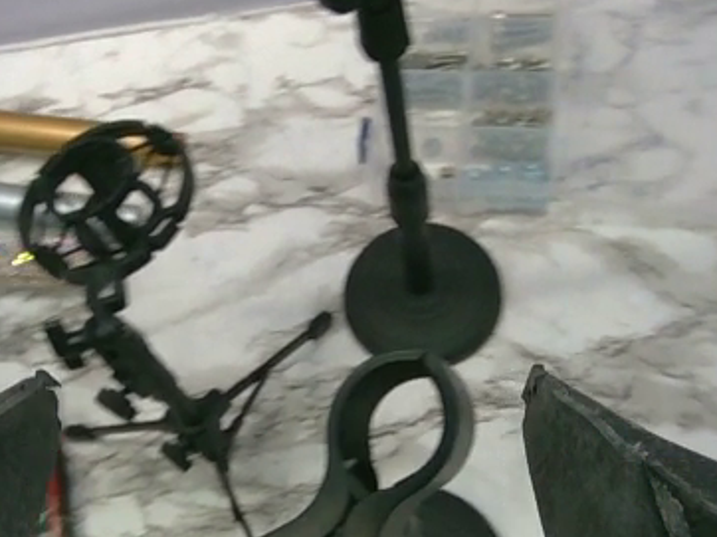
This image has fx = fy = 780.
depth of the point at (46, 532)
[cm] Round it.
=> Approx. 48 centimetres
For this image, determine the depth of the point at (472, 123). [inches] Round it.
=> Approx. 24 inches
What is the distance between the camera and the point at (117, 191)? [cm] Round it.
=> Approx. 37 centimetres
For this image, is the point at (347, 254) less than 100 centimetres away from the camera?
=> Yep
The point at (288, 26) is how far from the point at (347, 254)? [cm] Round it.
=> Approx. 24 centimetres
